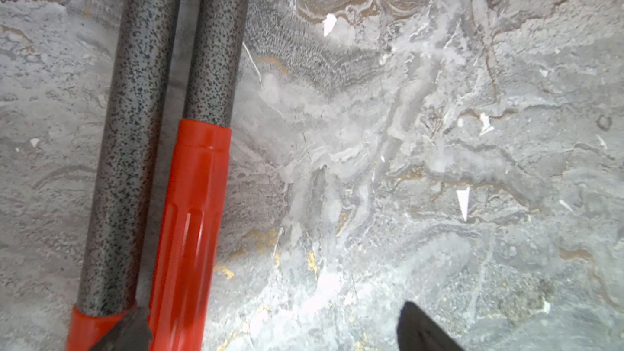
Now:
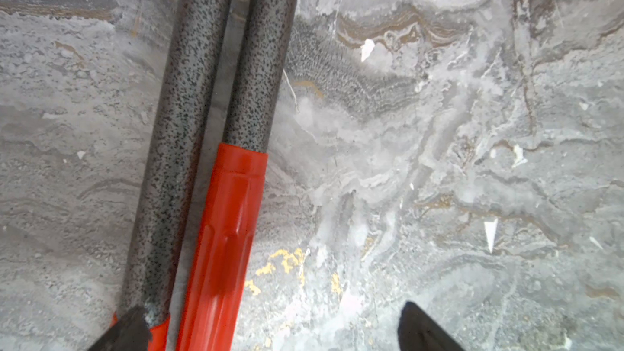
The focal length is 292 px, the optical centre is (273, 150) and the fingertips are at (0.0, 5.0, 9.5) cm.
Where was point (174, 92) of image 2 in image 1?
[126, 65]
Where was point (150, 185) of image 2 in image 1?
[106, 164]
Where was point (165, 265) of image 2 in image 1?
[126, 248]
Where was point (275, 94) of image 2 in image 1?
[234, 66]
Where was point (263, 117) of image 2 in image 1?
[223, 90]
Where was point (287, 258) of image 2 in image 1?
[260, 238]
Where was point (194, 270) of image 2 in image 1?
[158, 253]
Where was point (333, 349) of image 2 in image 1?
[313, 329]
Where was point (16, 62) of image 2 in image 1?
out of view
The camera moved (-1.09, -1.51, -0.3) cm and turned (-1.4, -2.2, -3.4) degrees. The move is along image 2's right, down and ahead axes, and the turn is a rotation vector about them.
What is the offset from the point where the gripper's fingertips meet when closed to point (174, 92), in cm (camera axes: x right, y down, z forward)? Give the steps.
Match in image 1: (126, 65)
Lens distortion: small
With the camera's turn undone = (126, 65) rotated by (1.4, 2.2, 3.4) degrees = (144, 51)
Disparity in y = 51 - 92 = -41 px
Pixels from centre = 51 - 150 = -99 px
Depth = (focal length * move down - pixels from centre * move ahead) / disparity = (292 * (-1.51) - (-99) * (-0.3)) / (-41) = (-440.92 - 29.7) / (-41) = -470.62 / (-41) = 11.5 cm
Right of the camera: about -3.9 cm
Down from the camera: about -2.1 cm
From the fingertips = (right, down, depth) - fingertips = (-3.9, -2.1, 11.5) - (0.0, 5.0, 9.5) = (-3.9, -7.1, 2.0) cm
Between the fingers? no
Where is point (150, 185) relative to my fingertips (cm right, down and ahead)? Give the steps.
Match in image 1: (106, 164)
Lens distortion: small
With the camera's turn undone = (106, 164) rotated by (1.4, 2.2, 3.4) degrees = (120, 147)
Disparity in y = 147 - 185 = -38 px
Pixels from centre = 147 - 150 = -3 px
Depth = (focal length * move down - pixels from centre * move ahead) / disparity = (292 * (-1.51) - (-3) * (-0.3)) / (-38) = (-440.92 - 0.9) / (-38) = -441.82 / (-38) = 11.6 cm
Right of the camera = (x - centre x) * depth / focal length = (150 - 273) * 11.6 / 292 = -4.9 cm
Down from the camera = (y - centre y) * depth / focal length = (185 - 150) * 11.6 / 292 = 1.4 cm
From the fingertips = (right, down, depth) - fingertips = (-4.9, 1.4, 11.6) - (0.0, 5.0, 9.5) = (-4.9, -3.6, 2.1) cm
Between the fingers? no
